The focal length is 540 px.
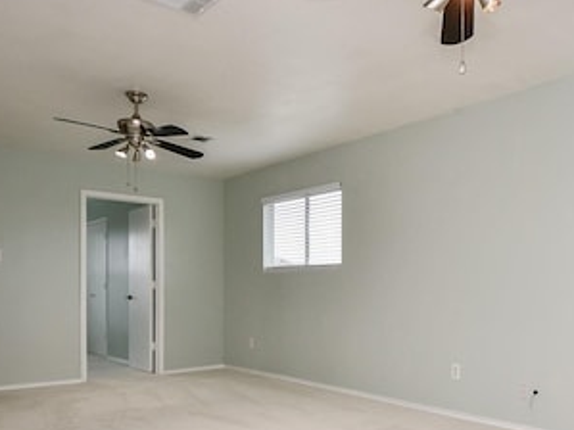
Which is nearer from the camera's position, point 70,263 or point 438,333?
point 438,333

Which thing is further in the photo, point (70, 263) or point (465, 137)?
point (70, 263)

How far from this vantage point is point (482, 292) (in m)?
3.97

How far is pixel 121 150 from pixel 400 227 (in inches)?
92.9

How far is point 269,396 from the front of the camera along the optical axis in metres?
5.21

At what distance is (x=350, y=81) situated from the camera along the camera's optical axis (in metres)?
3.95

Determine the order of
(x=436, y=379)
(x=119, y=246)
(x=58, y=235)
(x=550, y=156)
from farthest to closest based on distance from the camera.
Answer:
(x=119, y=246)
(x=58, y=235)
(x=436, y=379)
(x=550, y=156)

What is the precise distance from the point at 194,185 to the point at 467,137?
4.24 m

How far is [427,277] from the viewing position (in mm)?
4501

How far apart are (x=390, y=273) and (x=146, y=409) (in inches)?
96.6

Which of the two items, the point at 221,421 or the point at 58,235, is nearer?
the point at 221,421

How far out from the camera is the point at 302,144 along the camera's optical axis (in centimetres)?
578

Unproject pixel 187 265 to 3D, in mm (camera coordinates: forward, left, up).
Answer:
(7440, 1218, -707)

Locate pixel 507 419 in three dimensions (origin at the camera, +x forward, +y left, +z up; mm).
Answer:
(3632, -1644, -1526)

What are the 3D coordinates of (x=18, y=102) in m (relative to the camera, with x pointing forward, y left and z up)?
(4.90, 2.00, 0.82)

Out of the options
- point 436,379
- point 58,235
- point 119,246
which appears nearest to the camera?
point 436,379

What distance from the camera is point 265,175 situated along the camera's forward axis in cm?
690

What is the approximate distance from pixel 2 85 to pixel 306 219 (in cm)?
291

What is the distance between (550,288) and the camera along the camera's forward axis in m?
3.47

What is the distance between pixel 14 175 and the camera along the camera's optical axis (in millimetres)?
6533

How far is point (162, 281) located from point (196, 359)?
113cm

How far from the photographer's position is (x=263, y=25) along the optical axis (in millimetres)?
3257

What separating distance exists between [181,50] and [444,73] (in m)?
1.69
